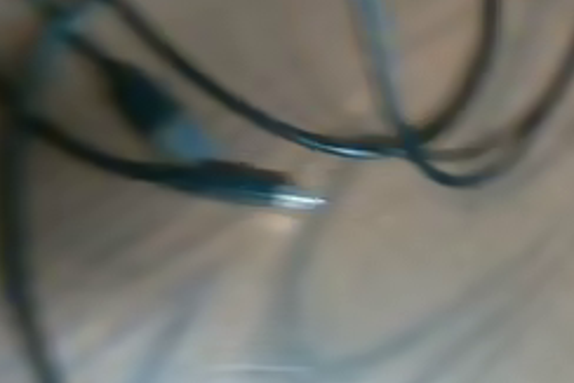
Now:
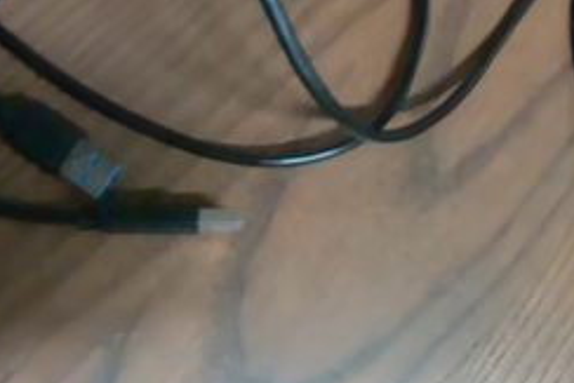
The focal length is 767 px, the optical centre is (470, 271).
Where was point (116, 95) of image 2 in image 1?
[215, 73]
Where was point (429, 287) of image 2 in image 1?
[470, 287]
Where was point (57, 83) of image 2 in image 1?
[166, 55]
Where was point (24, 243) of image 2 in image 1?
[118, 195]
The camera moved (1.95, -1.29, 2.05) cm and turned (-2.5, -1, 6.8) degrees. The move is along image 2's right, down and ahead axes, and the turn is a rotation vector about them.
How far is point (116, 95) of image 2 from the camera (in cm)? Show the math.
In image 1: (215, 73)
Lens distortion: small
With the camera's turn undone = (215, 73) rotated by (2.5, 1, -6.8) degrees = (203, 69)
Disparity in x = 203 - 116 = 87 px
Pixels from centre = 203 - 470 = -267 px
Depth = (focal length × move right - pixels from centre × move ahead) / disparity = (767 × 1.95 - (-267) × 2.05) / 87 = (1495.65 - (-547.35)) / 87 = 2043 / 87 = 23.5 cm
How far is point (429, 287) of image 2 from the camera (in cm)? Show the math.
In image 1: (470, 287)
Lens distortion: small
With the camera's turn undone = (470, 287) rotated by (2.5, 1, -6.8) degrees = (483, 253)
Disparity in x = 483 - 429 = 54 px
Pixels from centre = 483 - 470 = 13 px
Depth = (focal length × move right - pixels from centre × move ahead) / disparity = (767 × 1.95 - 13 × 2.05) / 54 = (1495.65 - 26.65) / 54 = 1469 / 54 = 27.2 cm
